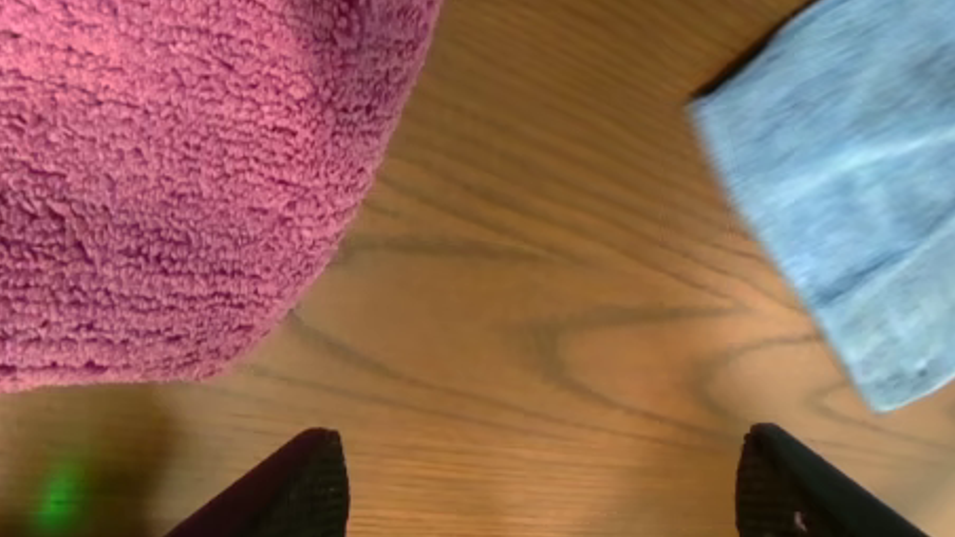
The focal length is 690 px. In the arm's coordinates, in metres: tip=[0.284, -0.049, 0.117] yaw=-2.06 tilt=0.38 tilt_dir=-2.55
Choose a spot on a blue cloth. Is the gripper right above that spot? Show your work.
Blue cloth: at (953, 130)
Where the gripper would land: (374, 79)
Offset right in the picture ≈ 0.233 m
Offset up in the picture ≈ -0.052 m
Picture right, in the arm's axes = (cos(yaw), sin(yaw)) = (cos(-2.06), sin(-2.06)) = (-0.470, -0.883)
Picture up, in the arm's axes = (-sin(yaw), cos(yaw)) = (0.883, -0.470)
Move = offset right × picture right + offset up × picture up = 0.233 × (-0.470, -0.883) + (-0.052) × (0.883, -0.470) = (-0.155, -0.181) m
New position = tip + move = (0.284, -0.049) + (-0.155, -0.181) = (0.129, -0.230) m
Distance to move = √((-0.155)² + (-0.181)²) = 0.238 m
Lined up (within 0.02 m)? 0.238 ≥ 0.02, so no
